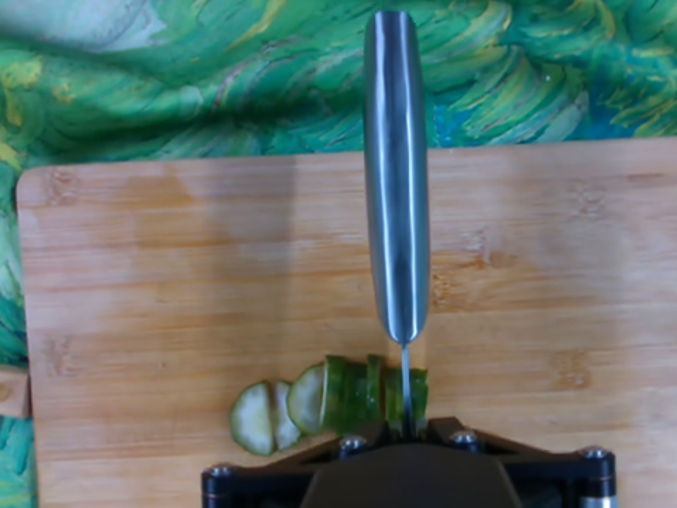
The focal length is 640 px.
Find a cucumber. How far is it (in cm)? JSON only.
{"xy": [250, 411], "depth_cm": 29.7}
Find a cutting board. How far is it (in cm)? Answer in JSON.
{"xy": [198, 273], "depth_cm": 30.1}
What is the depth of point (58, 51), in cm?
29.2
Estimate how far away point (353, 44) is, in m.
0.288
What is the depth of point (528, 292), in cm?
30.1
